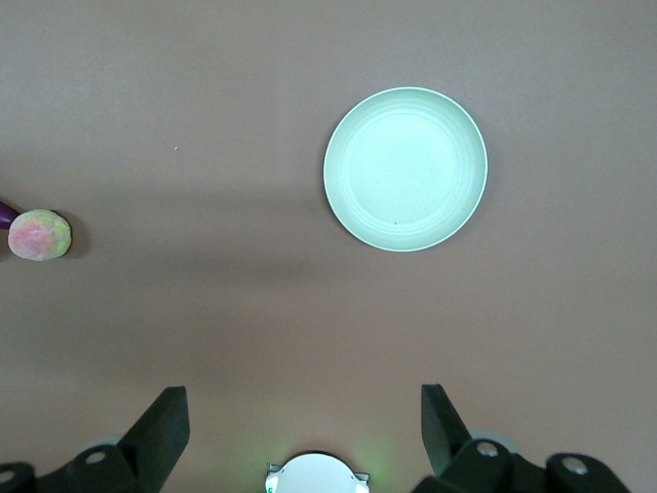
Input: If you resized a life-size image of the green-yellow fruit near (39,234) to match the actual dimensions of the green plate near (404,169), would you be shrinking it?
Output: No.
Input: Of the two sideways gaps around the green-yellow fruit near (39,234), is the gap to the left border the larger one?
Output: No.
